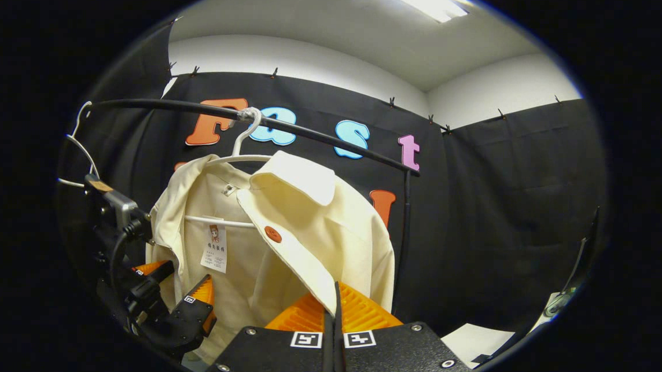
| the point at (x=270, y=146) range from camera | 855 millimetres |
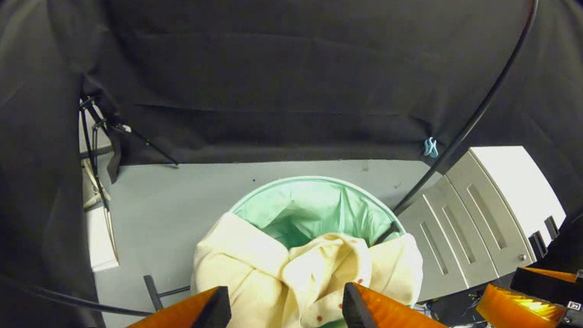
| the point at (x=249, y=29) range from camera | 625 millimetres |
